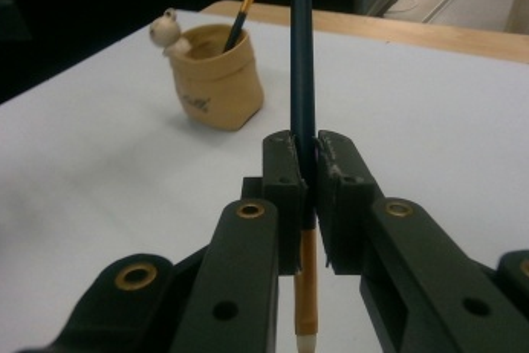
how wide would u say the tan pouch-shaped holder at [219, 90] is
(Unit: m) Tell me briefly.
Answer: About 0.075m across.
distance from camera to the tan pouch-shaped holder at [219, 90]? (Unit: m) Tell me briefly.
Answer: The camera is 0.289m from the tan pouch-shaped holder at [219, 90].
